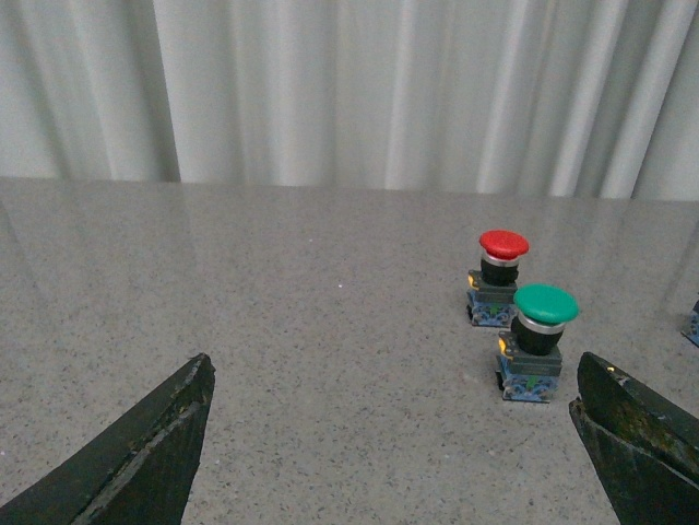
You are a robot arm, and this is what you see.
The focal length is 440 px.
**Question:** Lateral shift needed to align the end effector with the green-capped button? In inches, please.
**Answer:** Lining my fingers up with the green-capped button takes a sideways move of 4.4 inches to the right.

**Question:** Test item: indicate whether the red cap is located left or right of the gripper.
**Answer:** Relative to the end effector, the red cap falls on the right.

**Question:** At what distance from the camera does the red cap appear? In inches, please.
**Answer:** The camera is separated from the red cap by 13.4 inches.

**Question:** Along the approach vector, what's the offset from the TCP to the green-capped button? In inches, please.
**Answer:** Only counting the approach direction, the green-capped button is forward of the fingertip plane by 5.6 inches.

